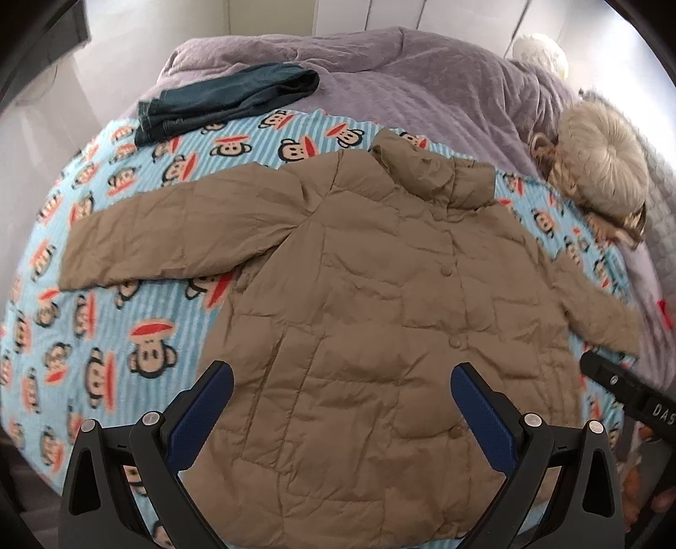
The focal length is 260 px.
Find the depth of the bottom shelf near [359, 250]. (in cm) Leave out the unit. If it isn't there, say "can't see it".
can't see it
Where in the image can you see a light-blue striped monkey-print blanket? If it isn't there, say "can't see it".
[127, 338]
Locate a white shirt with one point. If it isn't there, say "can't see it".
can't see it
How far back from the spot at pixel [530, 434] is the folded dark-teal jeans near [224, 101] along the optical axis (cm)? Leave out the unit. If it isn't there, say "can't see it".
37.3
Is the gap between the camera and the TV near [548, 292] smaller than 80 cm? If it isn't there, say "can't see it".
can't see it
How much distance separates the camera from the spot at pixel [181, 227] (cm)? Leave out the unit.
29.2
